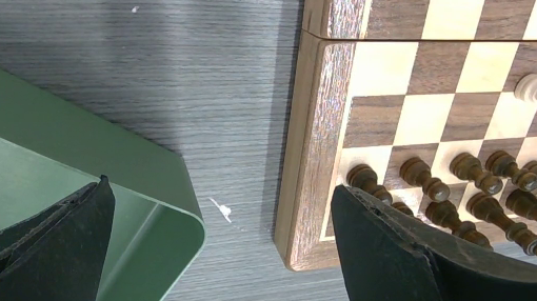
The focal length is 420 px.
Operator: The dark brown pawn at pixel (481,206) closer than 80 millimeters to the fingertips? True or false?
Robot: False
Operator: Distance between end-effector fingertips and the green tray at pixel (27,167)? Reply in plain English.
Robot: Straight-line range from the fingertips to the green tray at pixel (27,167): 119 millimeters.
Operator: Would you need to slide right to line up with the pale pawn at pixel (533,88)? True or false?
Robot: True
Operator: remaining gripper advance to the pale pawn at pixel (533,88)? Answer in a sentence.
Robot: Measured along the approach axis, the fingertips are short of the pale pawn at pixel (533,88) by 79 millimeters.
